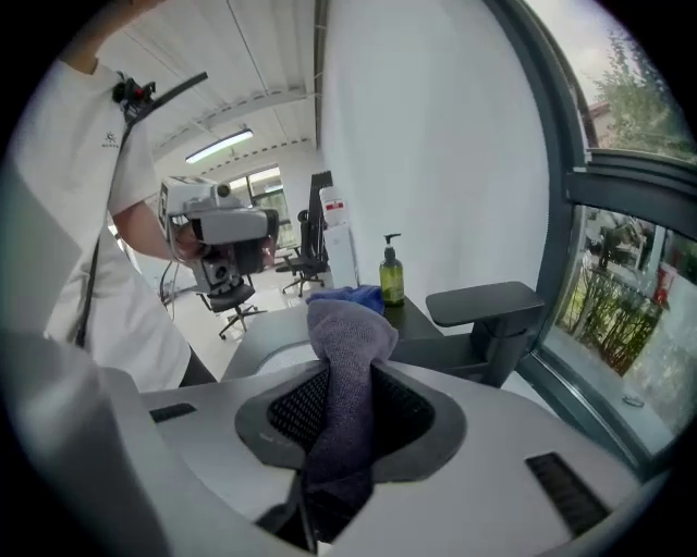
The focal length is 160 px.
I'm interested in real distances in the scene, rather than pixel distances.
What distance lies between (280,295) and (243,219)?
2.643 meters

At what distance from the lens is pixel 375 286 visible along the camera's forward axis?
1.498 feet

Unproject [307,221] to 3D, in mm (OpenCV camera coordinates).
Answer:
(-601, -832, 2173)

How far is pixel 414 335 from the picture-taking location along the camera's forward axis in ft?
1.069

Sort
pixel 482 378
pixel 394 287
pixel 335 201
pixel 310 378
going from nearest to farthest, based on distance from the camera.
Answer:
pixel 310 378, pixel 482 378, pixel 394 287, pixel 335 201

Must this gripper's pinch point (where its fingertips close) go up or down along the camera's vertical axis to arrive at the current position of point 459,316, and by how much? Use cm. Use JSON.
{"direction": "up", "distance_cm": 2.8}

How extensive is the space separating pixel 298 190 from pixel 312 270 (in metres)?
2.337

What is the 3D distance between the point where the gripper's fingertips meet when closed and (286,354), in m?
0.300

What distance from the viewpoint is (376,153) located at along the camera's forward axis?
0.629m

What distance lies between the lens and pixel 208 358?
1.385 m

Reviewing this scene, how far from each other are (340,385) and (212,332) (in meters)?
2.575

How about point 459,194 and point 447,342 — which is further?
point 459,194

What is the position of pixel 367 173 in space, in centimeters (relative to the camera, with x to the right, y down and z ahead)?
(9.2, -59.5, 81.1)

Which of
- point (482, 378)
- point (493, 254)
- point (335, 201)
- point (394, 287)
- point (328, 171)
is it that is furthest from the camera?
point (328, 171)

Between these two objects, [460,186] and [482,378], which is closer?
[482,378]

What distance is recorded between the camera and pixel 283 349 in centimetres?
35.6

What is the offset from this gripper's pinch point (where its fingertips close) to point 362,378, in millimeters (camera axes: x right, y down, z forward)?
(14, 7, -13)

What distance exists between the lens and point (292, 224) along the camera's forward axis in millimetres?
3711

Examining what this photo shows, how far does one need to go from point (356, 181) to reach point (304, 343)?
43.45 inches

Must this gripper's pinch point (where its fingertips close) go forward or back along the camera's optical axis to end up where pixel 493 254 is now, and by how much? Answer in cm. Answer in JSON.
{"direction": "forward", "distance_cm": 13.8}

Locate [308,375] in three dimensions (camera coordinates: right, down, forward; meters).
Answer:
(-0.023, 0.052, 0.081)

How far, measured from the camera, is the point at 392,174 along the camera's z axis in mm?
551

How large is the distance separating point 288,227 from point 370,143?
3.847m

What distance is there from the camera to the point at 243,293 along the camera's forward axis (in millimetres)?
1631

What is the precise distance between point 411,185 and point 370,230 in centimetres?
56.5

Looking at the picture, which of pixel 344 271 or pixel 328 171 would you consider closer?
pixel 344 271

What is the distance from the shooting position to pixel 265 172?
11.195 ft
